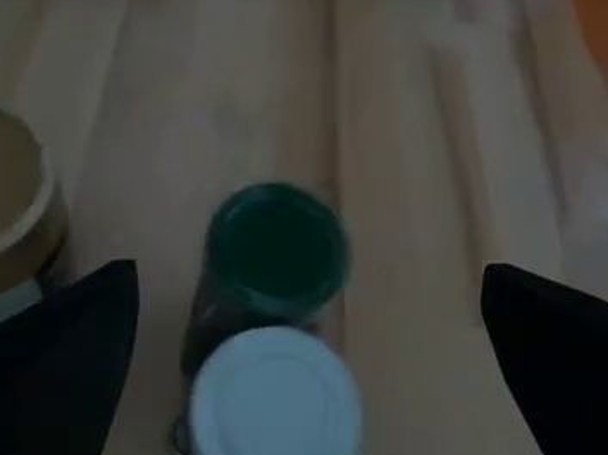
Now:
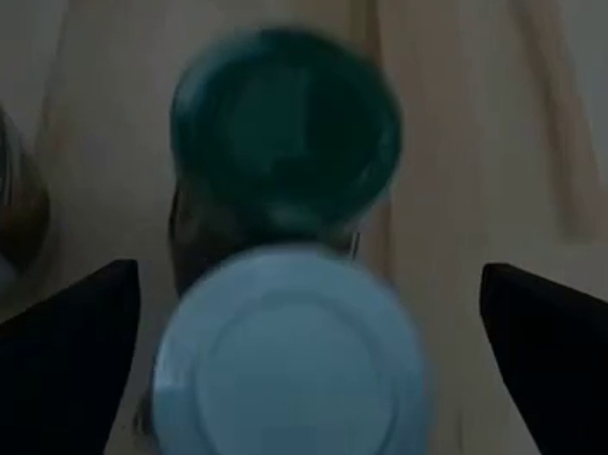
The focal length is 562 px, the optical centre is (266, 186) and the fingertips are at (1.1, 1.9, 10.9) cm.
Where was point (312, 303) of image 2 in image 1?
[292, 361]
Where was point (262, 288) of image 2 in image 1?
[260, 352]
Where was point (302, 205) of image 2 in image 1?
[286, 301]
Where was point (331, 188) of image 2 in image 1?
[304, 292]
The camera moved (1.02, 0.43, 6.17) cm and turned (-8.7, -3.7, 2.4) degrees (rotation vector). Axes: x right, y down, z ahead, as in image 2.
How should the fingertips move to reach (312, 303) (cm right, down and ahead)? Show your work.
In image 1: (292, 361)
Lens distortion: small
Without the rotation = (292, 361) rotated by (8.7, 3.7, -2.4) degrees = (332, 270)
Disparity in y = 270 − 303 = -33 px
Pixels from centre = 270 − 186 = 84 px
Depth = (focal length × move down − pixels from centre × move ahead) / disparity = (562 × 0.43 − 84 × 6.17) / (-33) = (241.66 − 518.28) / (-33) = -276.62 / (-33) = 8.4 cm
Right of the camera = (x − centre x) × depth / focal length = (312 − 266) × 8.4 / 562 = 0.7 cm
Down from the camera = (y − centre y) × depth / focal length = (303 − 186) × 8.4 / 562 = 1.7 cm
From the fingertips = (right, down, depth) − fingertips = (0.7, 1.7, 8.4) − (1.1, 1.9, 10.9) = (-0.4, -0.2, -2.5) cm
Between the fingers? maybe
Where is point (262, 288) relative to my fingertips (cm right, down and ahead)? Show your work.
In image 1: (260, 352)
Lens distortion: small
Without the rotation = (260, 352) rotated by (8.7, 3.7, -2.4) degrees = (301, 262)
Disparity in x = 301 − 262 = 39 px
Pixels from centre = 301 − 266 = 35 px
Depth = (focal length × move right − pixels from centre × move ahead) / disparity = (562 × 1.02 − 35 × 6.17) / 39 = (573.24 − 215.95) / 39 = 357.29 / 39 = 9.2 cm
Right of the camera = (x − centre x) × depth / focal length = (262 − 266) × 9.2 / 562 = -0.1 cm
Down from the camera = (y − centre y) × depth / focal length = (288 − 186) × 9.2 / 562 = 1.7 cm
From the fingertips = (right, down, depth) − fingertips = (-0.1, 1.7, 9.2) − (1.1, 1.9, 10.9) = (-1.2, -0.2, -1.7) cm
Between the fingers? yes
